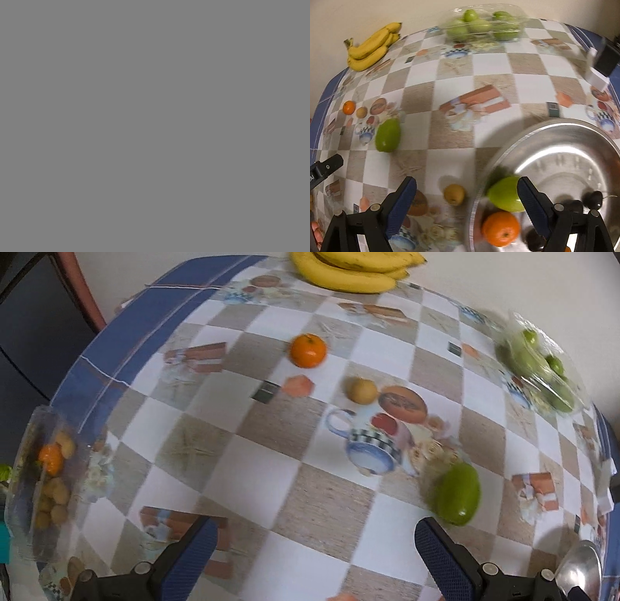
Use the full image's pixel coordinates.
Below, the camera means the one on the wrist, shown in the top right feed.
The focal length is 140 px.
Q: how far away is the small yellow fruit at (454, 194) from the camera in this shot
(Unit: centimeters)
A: Estimated at 14.2 cm.
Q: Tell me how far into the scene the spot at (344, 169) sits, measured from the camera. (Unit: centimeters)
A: It's roughly 21.6 cm from the lens.
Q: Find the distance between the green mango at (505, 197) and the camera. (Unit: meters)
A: It's roughly 0.121 m from the lens.
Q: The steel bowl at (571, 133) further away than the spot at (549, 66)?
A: Nope.
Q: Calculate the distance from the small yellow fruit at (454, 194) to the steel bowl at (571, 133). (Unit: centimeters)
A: Around 15.9 cm, point to point.
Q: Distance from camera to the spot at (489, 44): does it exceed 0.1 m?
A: Yep.
